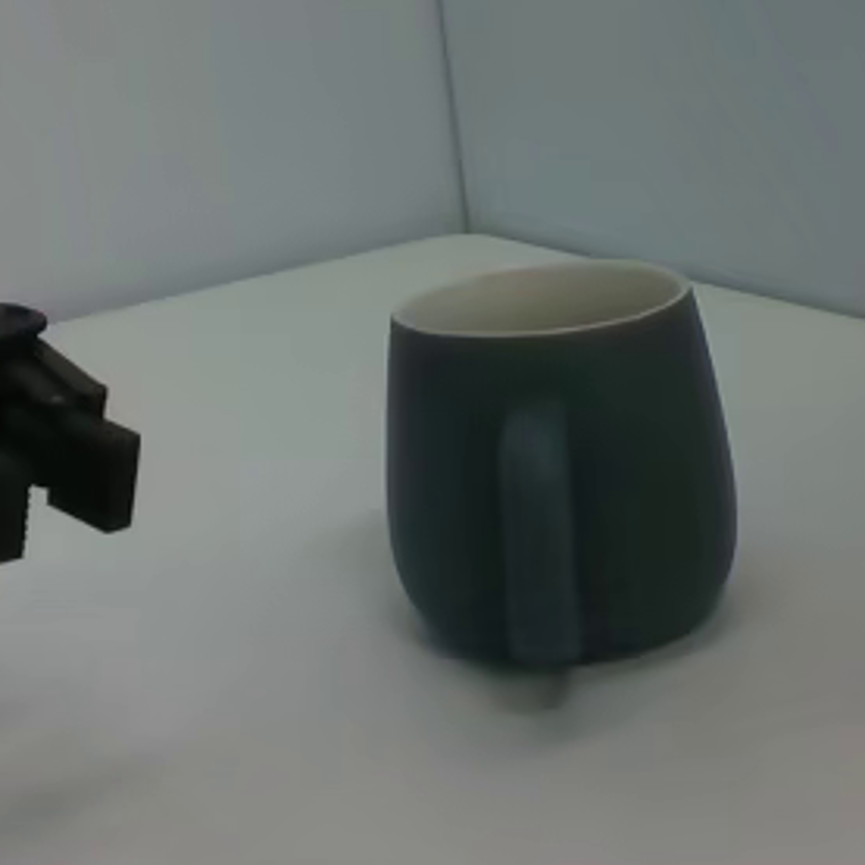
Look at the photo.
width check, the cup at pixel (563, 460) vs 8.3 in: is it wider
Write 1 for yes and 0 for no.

0

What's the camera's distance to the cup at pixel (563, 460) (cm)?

The depth of the cup at pixel (563, 460) is 46.4 cm.

